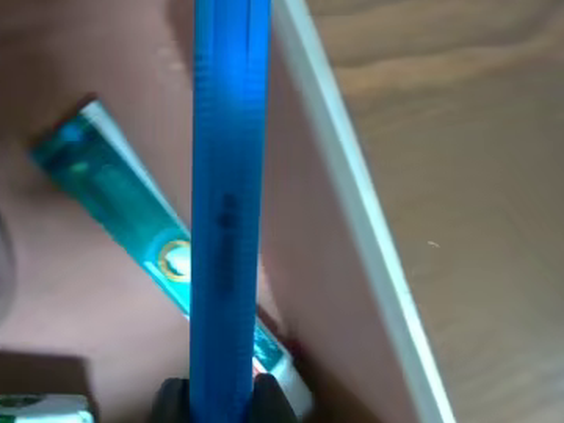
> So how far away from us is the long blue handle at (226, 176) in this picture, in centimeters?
~6.8 cm
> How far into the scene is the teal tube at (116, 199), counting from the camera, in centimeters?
~18.8 cm
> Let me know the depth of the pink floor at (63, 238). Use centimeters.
~18.6 cm
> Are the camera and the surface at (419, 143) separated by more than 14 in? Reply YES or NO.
NO
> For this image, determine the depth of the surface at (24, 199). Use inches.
~7.1 in
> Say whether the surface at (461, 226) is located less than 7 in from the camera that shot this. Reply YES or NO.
NO
